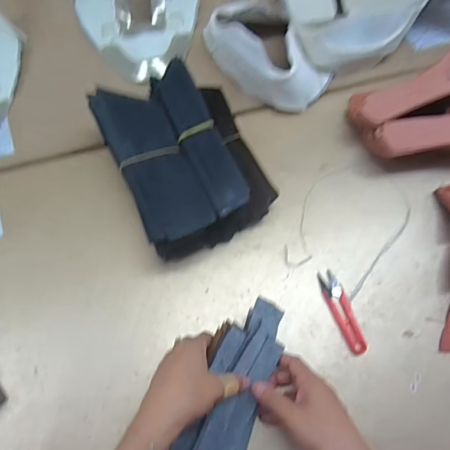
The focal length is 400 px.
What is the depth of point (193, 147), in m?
0.443
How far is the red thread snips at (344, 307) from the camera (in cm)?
47.7
